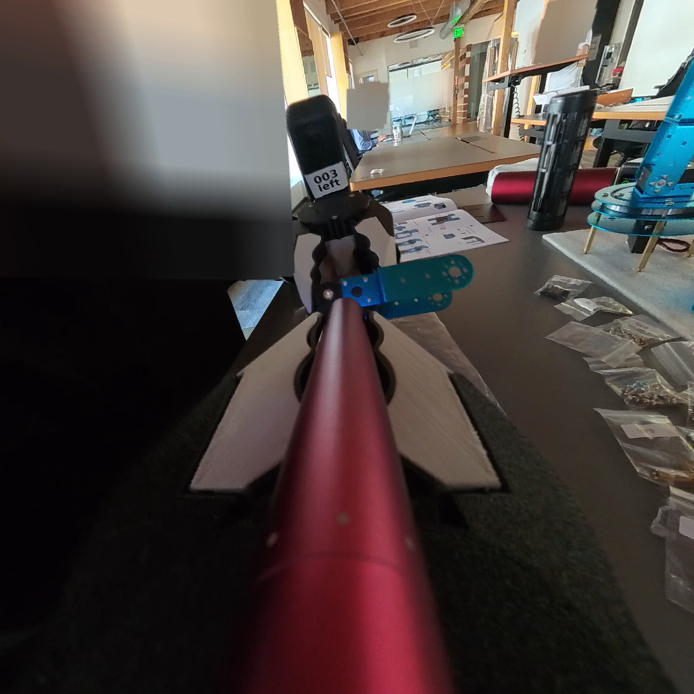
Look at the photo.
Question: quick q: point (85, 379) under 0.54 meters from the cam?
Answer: yes

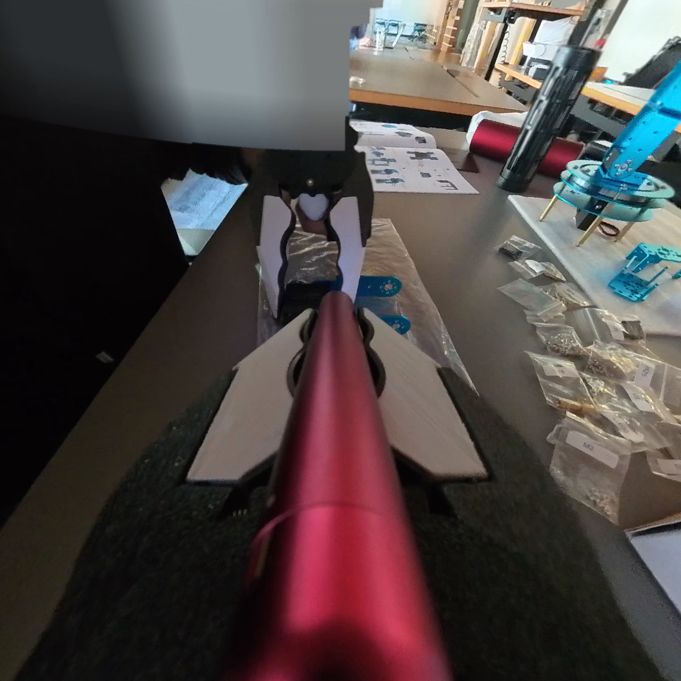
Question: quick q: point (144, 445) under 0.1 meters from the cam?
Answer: no

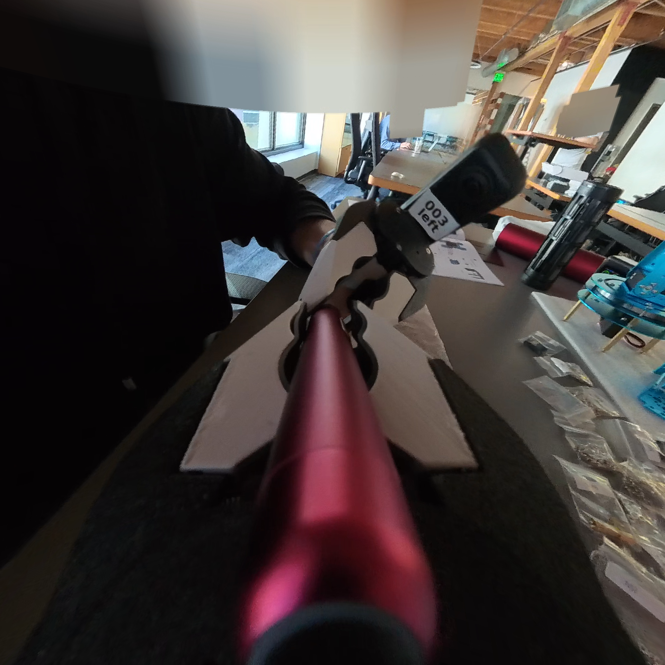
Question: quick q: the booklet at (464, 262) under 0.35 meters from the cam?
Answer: no

